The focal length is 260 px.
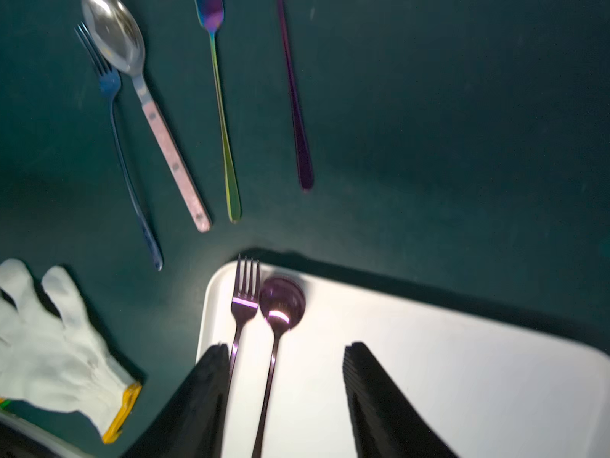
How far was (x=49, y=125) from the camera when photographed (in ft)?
0.762

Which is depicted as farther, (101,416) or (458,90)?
(101,416)

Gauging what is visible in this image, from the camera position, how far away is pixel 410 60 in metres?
0.202

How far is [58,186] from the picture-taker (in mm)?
237

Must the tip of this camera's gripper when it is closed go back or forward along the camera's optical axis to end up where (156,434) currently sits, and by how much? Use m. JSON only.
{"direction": "back", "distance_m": 0.039}

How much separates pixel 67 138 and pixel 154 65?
11.6cm

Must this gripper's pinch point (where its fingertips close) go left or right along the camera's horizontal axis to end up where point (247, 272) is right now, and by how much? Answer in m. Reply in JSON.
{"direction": "left", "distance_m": 0.046}

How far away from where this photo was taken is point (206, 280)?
233 millimetres

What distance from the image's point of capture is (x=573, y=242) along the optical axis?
206mm

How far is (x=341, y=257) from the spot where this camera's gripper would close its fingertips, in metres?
0.131

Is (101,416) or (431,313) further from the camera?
(101,416)

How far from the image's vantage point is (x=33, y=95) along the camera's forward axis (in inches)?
9.10

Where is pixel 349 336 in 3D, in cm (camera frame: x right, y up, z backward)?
(3.6, -8.3, -22.3)

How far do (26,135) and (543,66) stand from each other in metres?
0.460

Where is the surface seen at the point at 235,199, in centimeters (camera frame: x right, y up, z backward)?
(-6.3, 2.5, -22.3)

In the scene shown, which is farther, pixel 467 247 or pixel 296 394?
pixel 296 394

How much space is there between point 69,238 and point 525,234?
1.333 feet

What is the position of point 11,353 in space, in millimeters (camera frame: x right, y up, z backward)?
(-309, -123, -245)

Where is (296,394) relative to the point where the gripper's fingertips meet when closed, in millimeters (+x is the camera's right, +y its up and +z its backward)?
(-4, -89, -136)

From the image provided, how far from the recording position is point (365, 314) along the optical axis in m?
0.221

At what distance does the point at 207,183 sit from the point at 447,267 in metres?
0.211

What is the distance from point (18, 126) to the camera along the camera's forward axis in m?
0.235

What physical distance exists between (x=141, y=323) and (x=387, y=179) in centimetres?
26.1

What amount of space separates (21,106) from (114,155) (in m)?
0.121

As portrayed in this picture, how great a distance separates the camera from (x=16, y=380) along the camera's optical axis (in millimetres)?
243
